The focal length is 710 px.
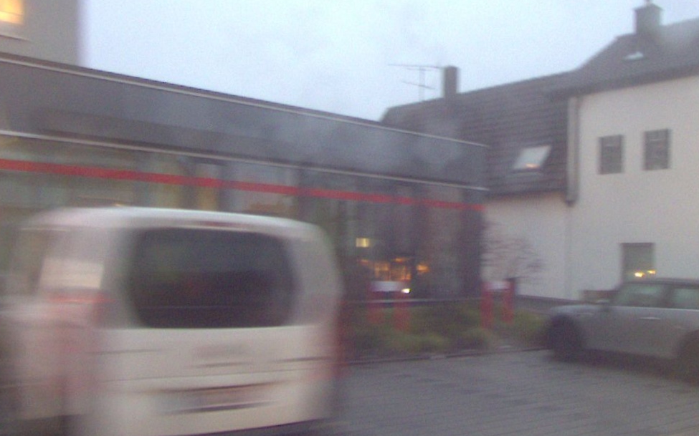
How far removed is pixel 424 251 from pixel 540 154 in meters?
9.12

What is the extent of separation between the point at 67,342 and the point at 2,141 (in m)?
8.06

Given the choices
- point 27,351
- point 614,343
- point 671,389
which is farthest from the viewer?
point 614,343

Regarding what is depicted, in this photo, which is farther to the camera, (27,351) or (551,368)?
(551,368)

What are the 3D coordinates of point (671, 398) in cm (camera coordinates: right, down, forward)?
(379, 203, 791)

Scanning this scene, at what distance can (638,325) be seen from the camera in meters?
10.0

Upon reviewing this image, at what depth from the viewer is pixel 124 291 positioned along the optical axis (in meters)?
4.15

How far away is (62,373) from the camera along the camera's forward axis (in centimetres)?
396

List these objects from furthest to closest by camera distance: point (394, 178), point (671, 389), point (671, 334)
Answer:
point (394, 178) → point (671, 334) → point (671, 389)

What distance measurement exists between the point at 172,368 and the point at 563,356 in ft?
27.7

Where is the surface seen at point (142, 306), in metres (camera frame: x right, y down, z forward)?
(-1.18, 0.50, 4.20)

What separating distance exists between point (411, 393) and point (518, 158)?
1460cm

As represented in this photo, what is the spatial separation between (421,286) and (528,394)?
24.6 ft

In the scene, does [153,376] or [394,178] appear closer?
[153,376]

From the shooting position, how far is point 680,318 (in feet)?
31.2

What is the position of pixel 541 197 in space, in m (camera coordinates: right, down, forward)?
(5.52, -0.55, 20.08)

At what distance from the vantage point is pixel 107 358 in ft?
13.4

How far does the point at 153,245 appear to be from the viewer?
14.0 feet

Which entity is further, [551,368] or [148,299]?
[551,368]

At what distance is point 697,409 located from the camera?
742 centimetres

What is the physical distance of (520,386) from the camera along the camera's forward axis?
27.9 feet

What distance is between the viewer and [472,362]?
10468 mm

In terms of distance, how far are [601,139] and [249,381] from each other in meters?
16.5
